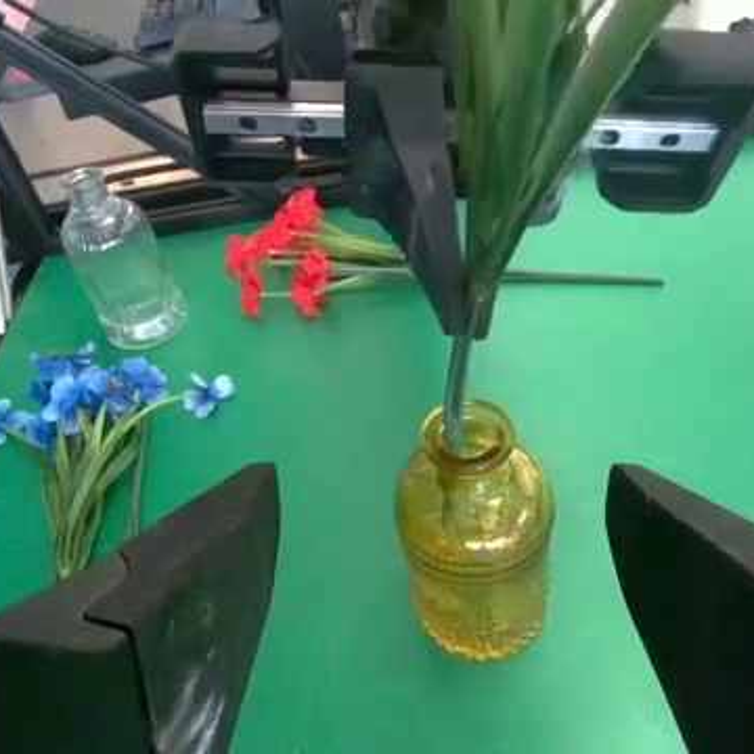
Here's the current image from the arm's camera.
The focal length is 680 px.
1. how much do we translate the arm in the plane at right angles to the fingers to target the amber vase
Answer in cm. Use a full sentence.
In the wrist camera view, aligning the jaws with the amber vase takes a move of 2.2 centimetres right and 7.9 centimetres down.
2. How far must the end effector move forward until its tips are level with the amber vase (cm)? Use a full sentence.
For the fingertips to be even with the amber vase, the arm must advance 12.3 centimetres.
